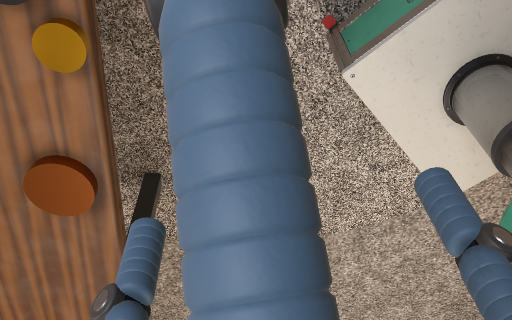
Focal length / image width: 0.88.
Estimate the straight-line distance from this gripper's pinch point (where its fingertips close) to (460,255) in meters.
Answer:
0.08

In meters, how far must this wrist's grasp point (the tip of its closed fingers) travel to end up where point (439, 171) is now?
0.07

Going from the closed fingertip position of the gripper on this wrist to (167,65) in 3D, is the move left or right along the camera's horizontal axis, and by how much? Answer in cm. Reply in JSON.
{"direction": "left", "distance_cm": 1.7}

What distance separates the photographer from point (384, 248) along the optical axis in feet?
6.24

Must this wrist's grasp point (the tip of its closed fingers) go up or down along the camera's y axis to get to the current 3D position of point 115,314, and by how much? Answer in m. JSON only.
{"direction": "down", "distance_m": 0.063}

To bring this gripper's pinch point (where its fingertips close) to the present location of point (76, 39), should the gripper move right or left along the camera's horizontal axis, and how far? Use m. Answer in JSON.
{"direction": "left", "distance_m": 0.236}

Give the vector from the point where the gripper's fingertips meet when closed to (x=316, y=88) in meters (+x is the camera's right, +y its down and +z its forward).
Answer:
(0.188, -0.221, 1.276)

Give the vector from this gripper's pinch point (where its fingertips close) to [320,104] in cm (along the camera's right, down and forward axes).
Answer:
(20.6, -17.4, 131.1)

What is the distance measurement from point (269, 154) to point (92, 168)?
72.8 cm

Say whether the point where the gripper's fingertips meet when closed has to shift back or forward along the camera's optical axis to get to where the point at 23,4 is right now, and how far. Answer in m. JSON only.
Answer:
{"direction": "forward", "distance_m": 0.394}

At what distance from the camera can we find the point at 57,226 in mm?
798

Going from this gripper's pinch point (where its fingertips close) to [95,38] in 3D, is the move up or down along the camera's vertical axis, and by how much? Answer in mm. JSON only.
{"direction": "up", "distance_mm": 158}

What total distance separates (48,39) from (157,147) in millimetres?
1004

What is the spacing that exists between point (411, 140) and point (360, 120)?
0.35 m

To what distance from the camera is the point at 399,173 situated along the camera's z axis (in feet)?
5.47

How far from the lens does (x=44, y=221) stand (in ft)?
2.59

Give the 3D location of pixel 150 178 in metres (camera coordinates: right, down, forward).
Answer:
(-0.376, 0.066, 1.609)

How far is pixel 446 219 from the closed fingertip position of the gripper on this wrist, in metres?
0.07

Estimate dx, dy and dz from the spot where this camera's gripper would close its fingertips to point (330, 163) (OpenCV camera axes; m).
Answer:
(0.263, 0.022, 1.455)

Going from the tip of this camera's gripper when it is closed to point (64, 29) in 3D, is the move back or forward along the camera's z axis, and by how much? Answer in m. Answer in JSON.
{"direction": "forward", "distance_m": 0.394}
